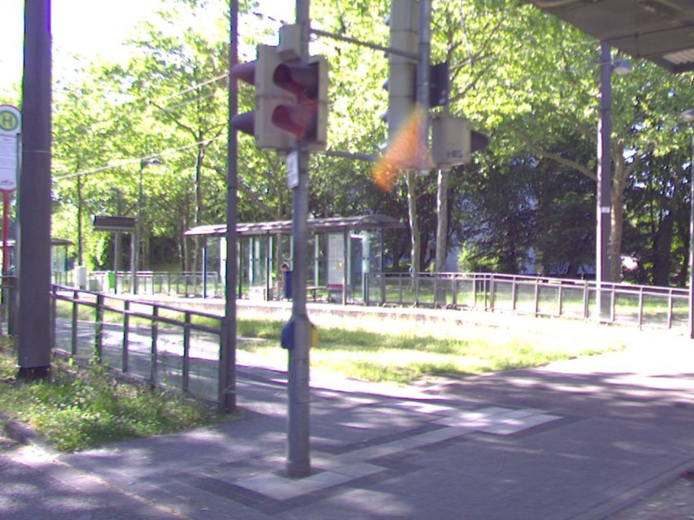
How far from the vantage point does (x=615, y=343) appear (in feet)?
43.1

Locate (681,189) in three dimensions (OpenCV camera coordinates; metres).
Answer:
(18.39, -3.81, 39.89)

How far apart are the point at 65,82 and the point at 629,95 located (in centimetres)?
2684

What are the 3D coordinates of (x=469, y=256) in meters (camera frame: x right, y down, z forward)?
(7.35, -0.23, 45.18)

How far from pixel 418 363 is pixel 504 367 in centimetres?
123

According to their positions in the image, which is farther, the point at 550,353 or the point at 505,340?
the point at 505,340

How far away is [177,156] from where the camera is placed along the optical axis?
162ft

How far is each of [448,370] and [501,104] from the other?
15.9 meters

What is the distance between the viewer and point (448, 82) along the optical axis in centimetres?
606

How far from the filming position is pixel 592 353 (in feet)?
38.5

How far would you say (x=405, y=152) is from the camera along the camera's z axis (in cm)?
626

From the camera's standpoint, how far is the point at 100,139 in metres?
38.1

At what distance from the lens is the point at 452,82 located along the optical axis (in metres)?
6.05

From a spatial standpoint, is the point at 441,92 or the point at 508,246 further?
the point at 508,246

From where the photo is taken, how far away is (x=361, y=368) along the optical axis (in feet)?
34.4

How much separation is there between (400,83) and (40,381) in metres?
5.59

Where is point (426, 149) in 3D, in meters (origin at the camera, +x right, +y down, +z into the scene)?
(0.65, -0.85, 6.09)

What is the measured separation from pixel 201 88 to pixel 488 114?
33.5 ft

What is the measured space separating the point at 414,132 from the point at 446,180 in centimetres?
1509

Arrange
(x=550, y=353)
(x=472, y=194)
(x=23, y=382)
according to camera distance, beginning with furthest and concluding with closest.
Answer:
(x=472, y=194)
(x=550, y=353)
(x=23, y=382)

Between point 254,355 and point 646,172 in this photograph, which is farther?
point 646,172

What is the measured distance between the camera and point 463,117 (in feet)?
20.1

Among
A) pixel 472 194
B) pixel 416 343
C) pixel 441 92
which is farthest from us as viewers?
pixel 472 194
